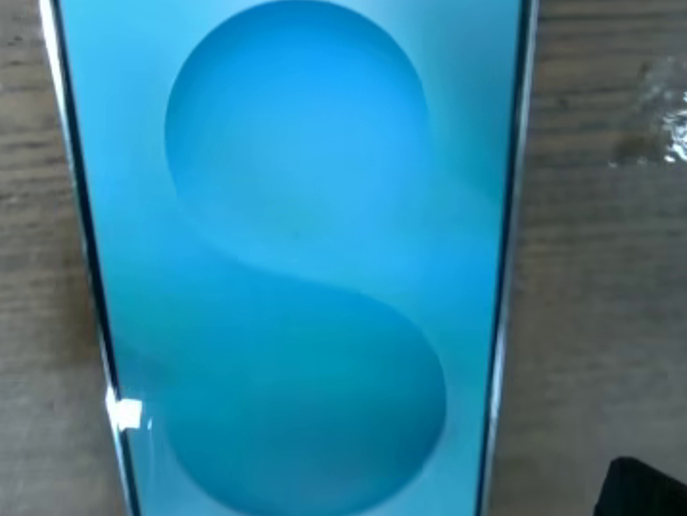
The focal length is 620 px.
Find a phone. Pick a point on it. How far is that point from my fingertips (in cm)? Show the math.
Where the fingertips would meet: at (294, 492), depth ~ 9.5 cm
Phone: at (292, 60), depth ~ 9.2 cm
Ahead = object depth - fingertip depth = 9.2 - 9.5 = -0.3 cm
Right of the fingertips ~ 0.0 cm
Down from the fingertips ~ -6.5 cm
Total distance = sqrt(ahead**2 + right**2 + down**2) = sqrt((-0.3)**2 + 0.0**2 + (-6.5)**2) = 6.5 cm
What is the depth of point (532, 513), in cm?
13.8
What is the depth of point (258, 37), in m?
0.091
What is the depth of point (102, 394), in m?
0.118
